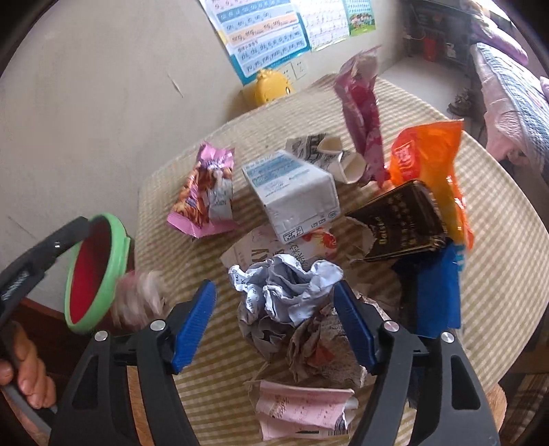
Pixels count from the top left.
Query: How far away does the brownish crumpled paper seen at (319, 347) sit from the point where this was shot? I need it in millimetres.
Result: 108
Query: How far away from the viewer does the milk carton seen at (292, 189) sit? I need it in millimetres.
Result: 136
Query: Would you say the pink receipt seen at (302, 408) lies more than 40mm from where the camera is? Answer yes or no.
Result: yes
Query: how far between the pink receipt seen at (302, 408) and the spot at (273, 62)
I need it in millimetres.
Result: 873
